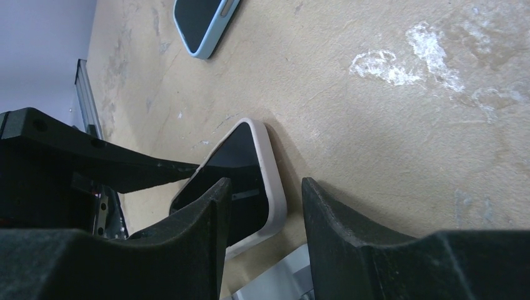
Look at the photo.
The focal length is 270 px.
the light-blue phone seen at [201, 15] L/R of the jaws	left
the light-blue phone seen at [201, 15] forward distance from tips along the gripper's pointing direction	13 centimetres
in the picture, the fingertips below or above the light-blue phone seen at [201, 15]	below
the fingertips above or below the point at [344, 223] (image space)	above
